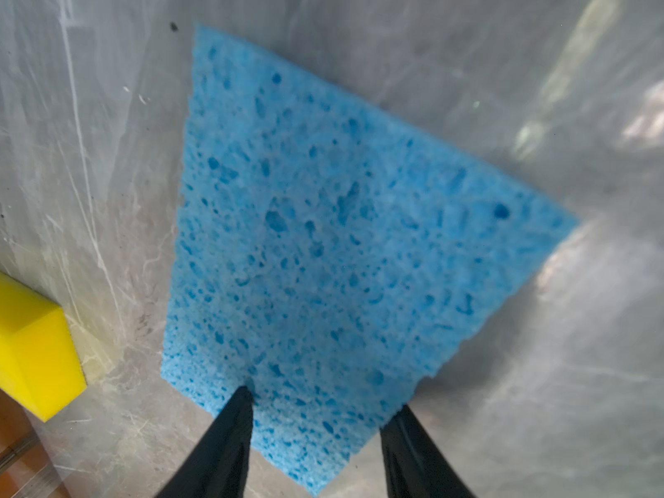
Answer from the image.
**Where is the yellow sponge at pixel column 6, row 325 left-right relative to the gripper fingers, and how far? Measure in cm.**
16.3 left

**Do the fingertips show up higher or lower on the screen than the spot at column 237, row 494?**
higher

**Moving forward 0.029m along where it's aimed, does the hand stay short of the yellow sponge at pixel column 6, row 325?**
yes

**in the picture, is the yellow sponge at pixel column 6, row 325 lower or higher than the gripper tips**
higher

